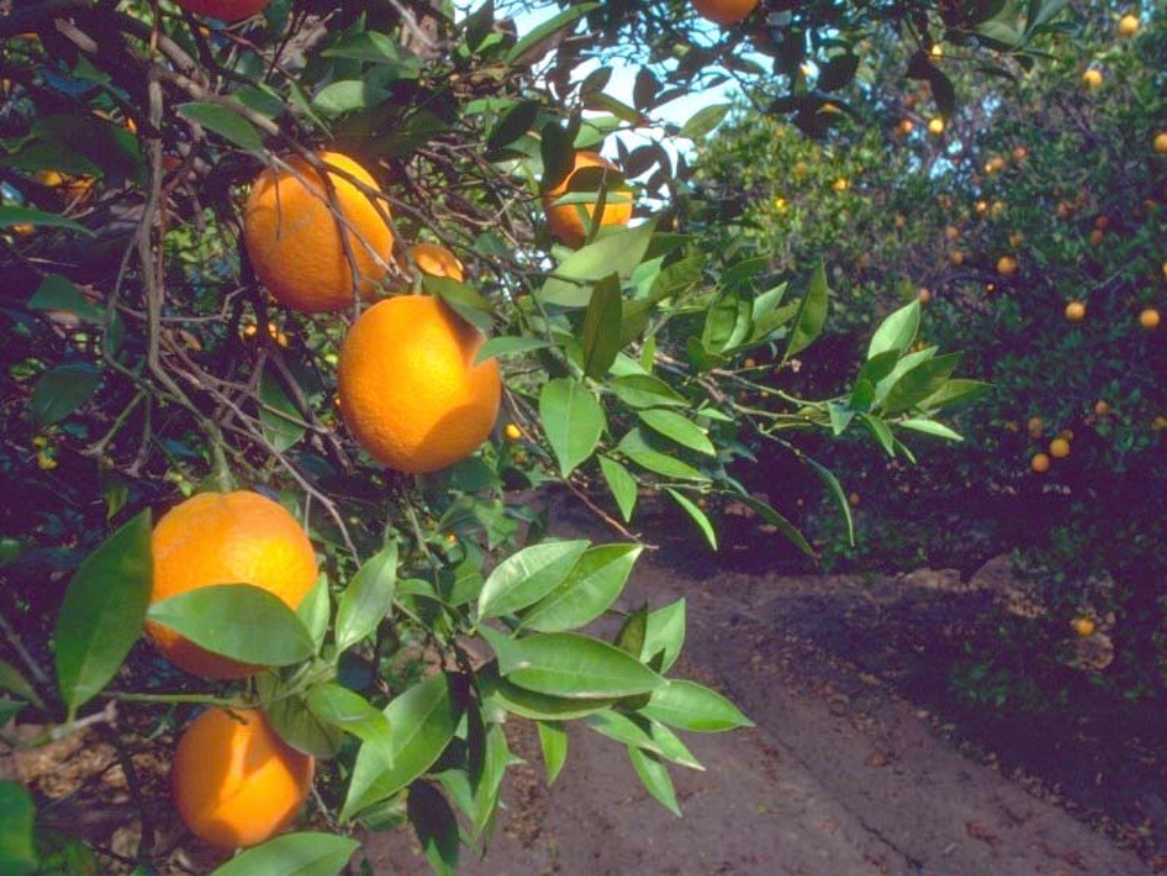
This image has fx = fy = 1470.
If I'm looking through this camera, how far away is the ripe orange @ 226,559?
662mm
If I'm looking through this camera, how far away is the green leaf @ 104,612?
534mm
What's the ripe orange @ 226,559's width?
74mm
